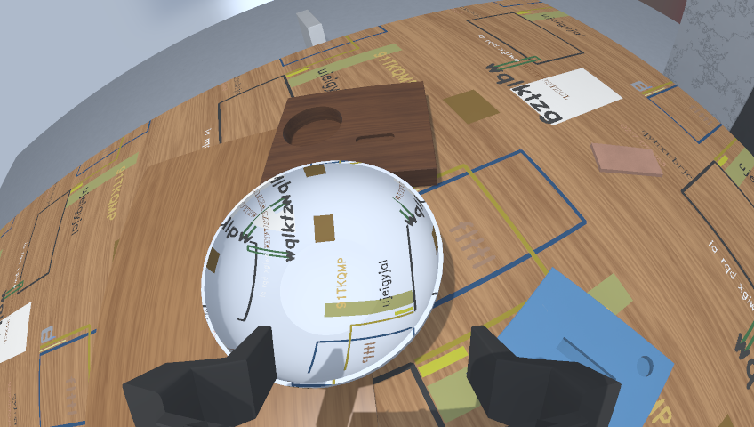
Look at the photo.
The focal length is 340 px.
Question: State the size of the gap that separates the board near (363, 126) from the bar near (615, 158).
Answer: 13.9 cm

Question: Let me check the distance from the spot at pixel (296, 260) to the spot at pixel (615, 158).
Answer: 27.0 cm

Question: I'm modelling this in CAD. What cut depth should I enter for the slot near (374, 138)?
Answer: 0.3 cm

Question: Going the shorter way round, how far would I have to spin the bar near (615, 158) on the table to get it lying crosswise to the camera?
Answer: 8 deg

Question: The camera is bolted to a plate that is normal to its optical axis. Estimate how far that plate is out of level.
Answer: 37 deg

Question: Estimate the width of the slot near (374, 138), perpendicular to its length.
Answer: 0.8 cm

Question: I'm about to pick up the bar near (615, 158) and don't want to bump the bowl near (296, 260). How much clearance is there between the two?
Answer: 16.2 cm

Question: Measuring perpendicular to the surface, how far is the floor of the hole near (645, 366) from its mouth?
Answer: 0.4 cm

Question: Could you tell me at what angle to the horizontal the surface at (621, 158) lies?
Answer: 0 deg

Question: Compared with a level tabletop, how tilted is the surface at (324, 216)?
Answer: 32 deg

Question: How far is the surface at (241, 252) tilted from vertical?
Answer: 40 deg

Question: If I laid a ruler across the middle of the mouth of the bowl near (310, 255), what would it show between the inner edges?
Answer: 13.6 cm

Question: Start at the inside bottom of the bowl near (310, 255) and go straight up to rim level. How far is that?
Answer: 3.8 cm

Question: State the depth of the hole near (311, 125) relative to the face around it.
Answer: 1.6 cm

